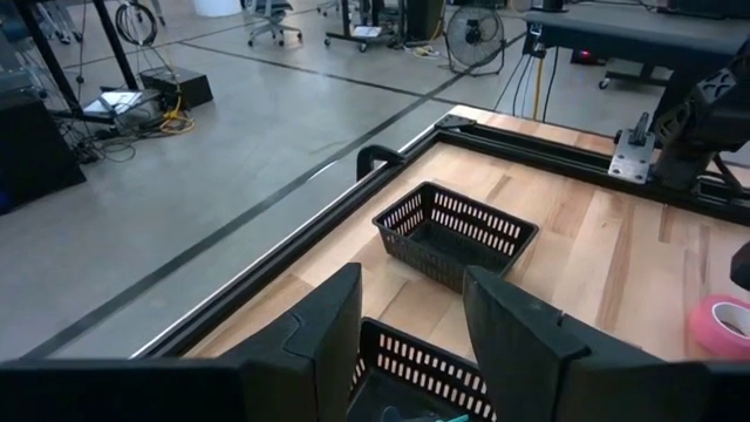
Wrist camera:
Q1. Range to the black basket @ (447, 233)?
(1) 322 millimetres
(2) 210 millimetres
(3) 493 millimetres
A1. (3) 493 millimetres

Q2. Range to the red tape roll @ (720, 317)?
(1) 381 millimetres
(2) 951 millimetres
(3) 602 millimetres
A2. (1) 381 millimetres

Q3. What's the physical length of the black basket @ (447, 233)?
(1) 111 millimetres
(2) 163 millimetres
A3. (2) 163 millimetres

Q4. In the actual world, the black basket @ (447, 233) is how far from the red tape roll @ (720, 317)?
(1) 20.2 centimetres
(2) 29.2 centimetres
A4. (2) 29.2 centimetres

